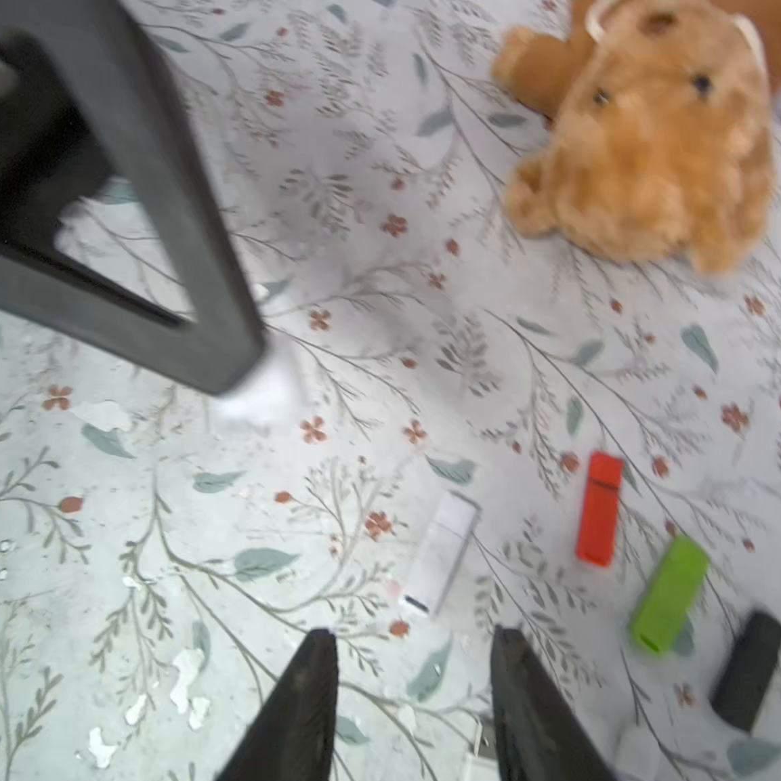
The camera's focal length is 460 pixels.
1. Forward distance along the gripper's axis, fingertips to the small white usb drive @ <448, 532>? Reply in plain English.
In the gripper's forward direction, the gap from the tips to the small white usb drive @ <448, 532> measures 11.4 cm.
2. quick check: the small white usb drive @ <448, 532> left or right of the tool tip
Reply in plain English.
To bring the tool in line with the small white usb drive @ <448, 532>, nudge it right.
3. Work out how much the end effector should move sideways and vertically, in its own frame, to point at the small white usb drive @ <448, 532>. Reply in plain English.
Aligning the claw with the small white usb drive @ <448, 532> in the gripper's own frame takes 1.6 cm right and 7.0 cm down.
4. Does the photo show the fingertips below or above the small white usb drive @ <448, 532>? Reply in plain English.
In the photo, the fingertips are below the small white usb drive @ <448, 532>.
